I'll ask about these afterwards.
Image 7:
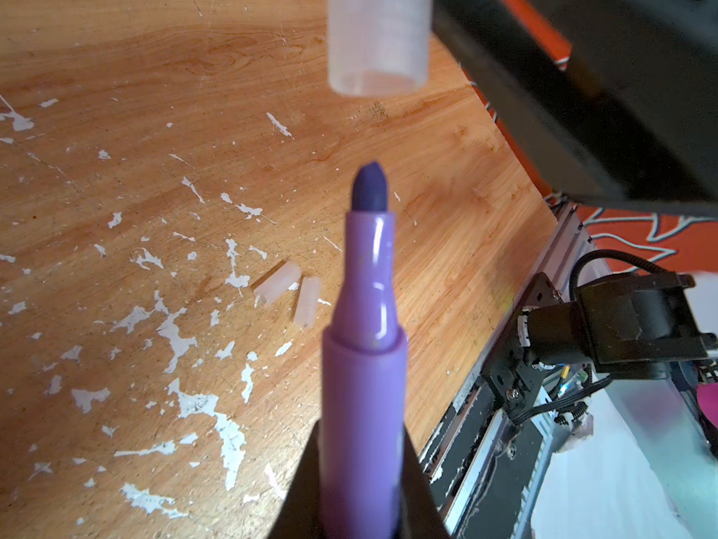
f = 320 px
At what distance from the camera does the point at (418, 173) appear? Relative to the camera, the point at (418, 173) sits at a depth of 379 millimetres.
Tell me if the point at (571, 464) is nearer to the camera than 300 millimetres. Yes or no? No
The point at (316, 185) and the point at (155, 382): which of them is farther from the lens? Of the point at (316, 185) and the point at (155, 382), the one with the larger depth is the point at (316, 185).
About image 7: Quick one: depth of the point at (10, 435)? From where the picture was taken, the point at (10, 435) is about 157 millimetres away.
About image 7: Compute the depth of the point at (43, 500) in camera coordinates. Relative to the camera, the point at (43, 500) sits at a depth of 158 millimetres.
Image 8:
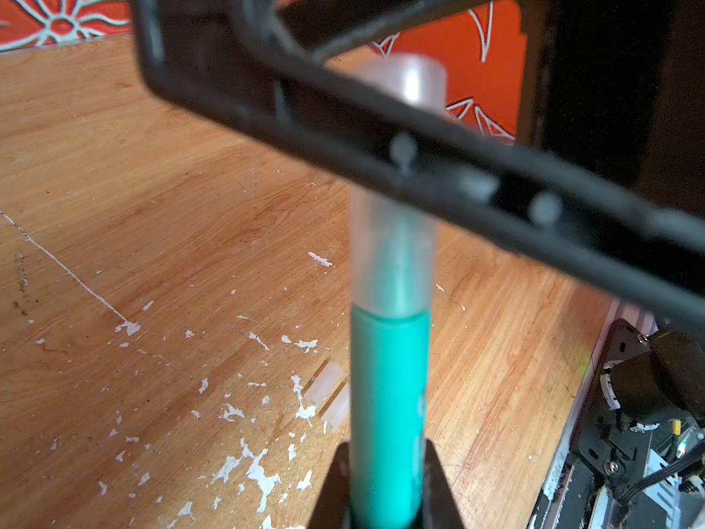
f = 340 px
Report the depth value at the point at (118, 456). The picture puts the point at (118, 456) at a depth of 251 millimetres.
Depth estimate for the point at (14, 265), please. From where the picture was taken, the point at (14, 265) is about 304 millimetres away.
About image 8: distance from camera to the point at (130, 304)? From where the picture was taken, the point at (130, 304) is about 307 millimetres away.
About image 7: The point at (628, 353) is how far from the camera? Seen from the camera, the point at (628, 353) lies at a depth of 281 millimetres.
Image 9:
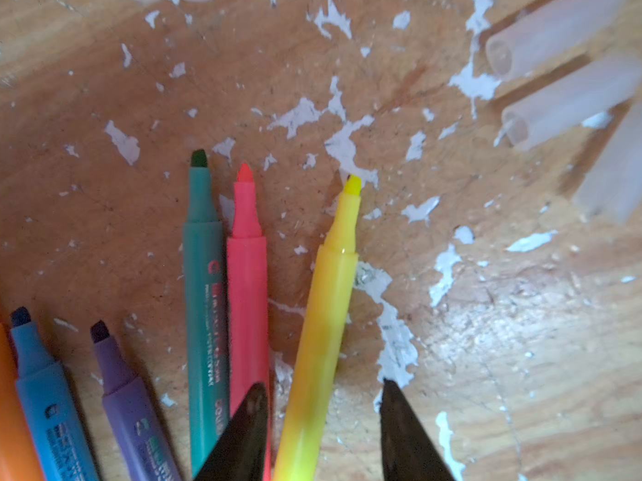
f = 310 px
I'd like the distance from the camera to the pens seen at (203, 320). In this image, the depth of the pens seen at (203, 320) is roughly 120 millimetres.
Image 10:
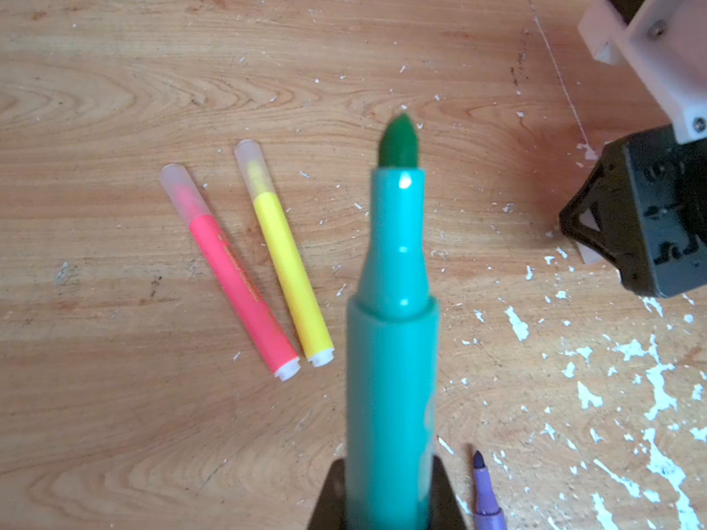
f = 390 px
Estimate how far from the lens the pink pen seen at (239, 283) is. The distance from the camera to the pink pen seen at (239, 283) is 219 millimetres.
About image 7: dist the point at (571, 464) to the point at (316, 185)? From the point at (571, 464) to the point at (316, 185) it is 407 millimetres.
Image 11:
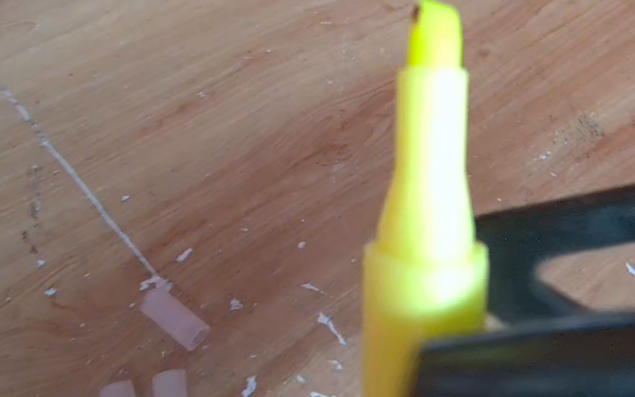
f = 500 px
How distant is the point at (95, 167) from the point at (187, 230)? The distance of the point at (187, 230) from the point at (95, 167) is about 72 millimetres.
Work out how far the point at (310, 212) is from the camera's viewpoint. Judging by eye, the point at (310, 212) is 331 millimetres from the camera.
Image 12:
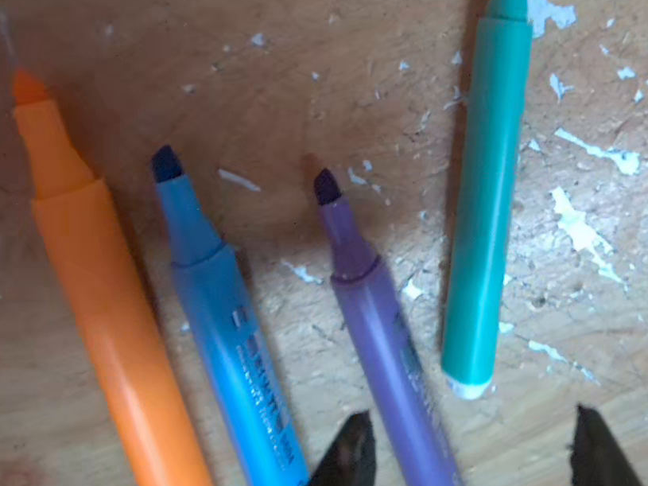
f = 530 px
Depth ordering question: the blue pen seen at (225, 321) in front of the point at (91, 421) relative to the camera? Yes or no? Yes
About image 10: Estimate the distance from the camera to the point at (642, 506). Along the camera's viewing axis, the point at (642, 506) is 210 millimetres out.
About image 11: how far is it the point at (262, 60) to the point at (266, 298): Measured point to point, the point at (262, 60) and the point at (266, 298) are 169 millimetres apart.
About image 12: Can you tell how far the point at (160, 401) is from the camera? The point at (160, 401) sits 159 millimetres from the camera.
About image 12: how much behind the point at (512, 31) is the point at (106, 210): The depth gap between the point at (512, 31) and the farther point at (106, 210) is 26 millimetres.
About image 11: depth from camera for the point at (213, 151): The camera is separated from the point at (213, 151) by 351 millimetres.
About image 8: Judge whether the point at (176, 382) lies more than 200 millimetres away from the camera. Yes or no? Yes
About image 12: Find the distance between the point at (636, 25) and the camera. The camera sees the point at (636, 25) at a depth of 130 millimetres.
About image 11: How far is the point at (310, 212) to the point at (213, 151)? Measured in 3D, the distance from the point at (310, 212) to the point at (213, 151) is 76 millimetres.
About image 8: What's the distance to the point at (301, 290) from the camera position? The point at (301, 290) appears at a camera distance of 347 millimetres.
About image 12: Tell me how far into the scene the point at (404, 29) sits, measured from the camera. The distance between the lens and the point at (404, 29) is 135 millimetres.
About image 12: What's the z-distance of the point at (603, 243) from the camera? The camera sees the point at (603, 243) at a depth of 152 millimetres.
